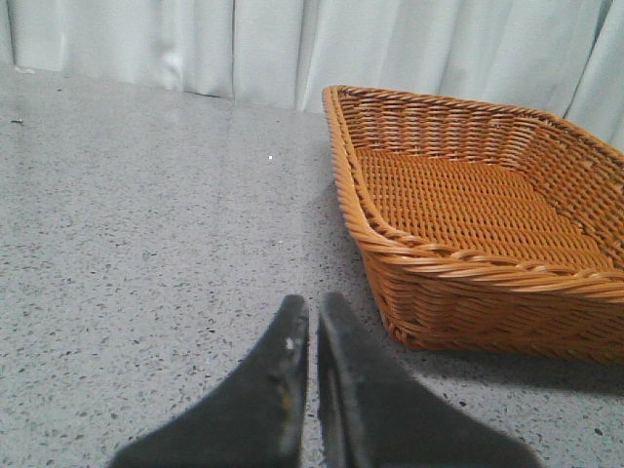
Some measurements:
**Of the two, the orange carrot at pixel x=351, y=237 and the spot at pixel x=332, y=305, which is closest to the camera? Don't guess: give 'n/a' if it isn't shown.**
n/a

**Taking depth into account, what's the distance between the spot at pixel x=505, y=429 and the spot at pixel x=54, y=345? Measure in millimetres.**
193 mm

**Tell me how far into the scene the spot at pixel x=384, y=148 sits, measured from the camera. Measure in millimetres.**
478 mm

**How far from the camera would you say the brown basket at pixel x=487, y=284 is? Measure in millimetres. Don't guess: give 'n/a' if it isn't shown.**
183 mm

